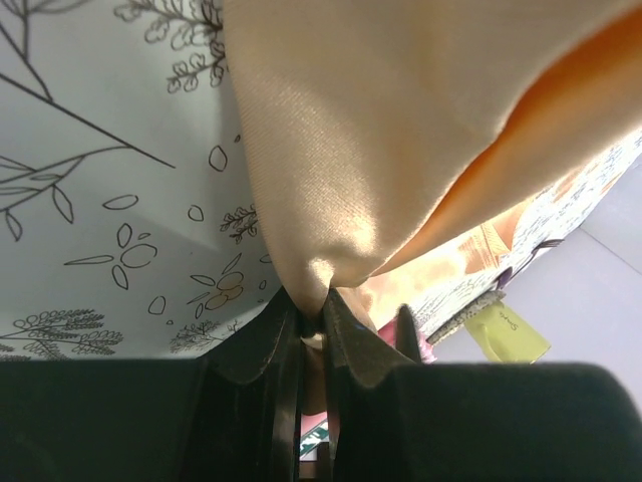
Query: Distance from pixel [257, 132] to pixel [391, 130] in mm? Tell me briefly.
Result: Straight line: 32 millimeters.
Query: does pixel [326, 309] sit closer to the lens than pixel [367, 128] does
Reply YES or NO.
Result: NO.
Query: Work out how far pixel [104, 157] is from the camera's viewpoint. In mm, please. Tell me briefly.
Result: It's about 66 millimeters away.
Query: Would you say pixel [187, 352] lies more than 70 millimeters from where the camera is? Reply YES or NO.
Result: YES.
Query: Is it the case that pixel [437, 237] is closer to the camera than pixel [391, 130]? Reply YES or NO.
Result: NO.
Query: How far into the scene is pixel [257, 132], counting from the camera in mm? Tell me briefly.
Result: I'd say 80 millimeters.
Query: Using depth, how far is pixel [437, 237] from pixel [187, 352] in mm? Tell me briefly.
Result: Looks like 97 millimeters.
